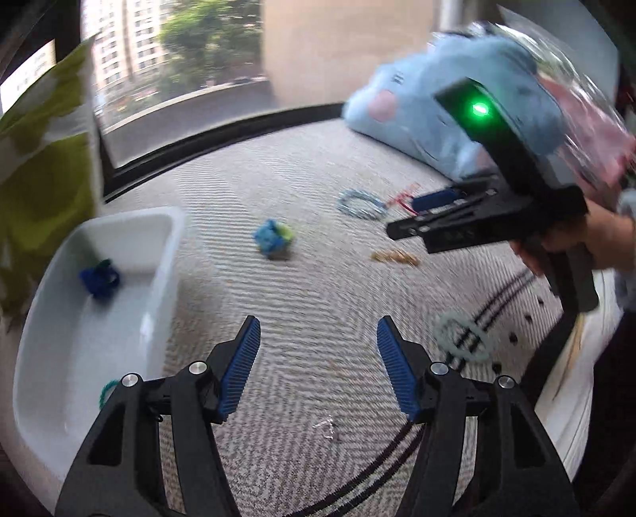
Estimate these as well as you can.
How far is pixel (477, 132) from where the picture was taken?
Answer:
107 millimeters
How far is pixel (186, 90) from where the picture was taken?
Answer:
375 millimeters
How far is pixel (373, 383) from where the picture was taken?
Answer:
182 millimeters
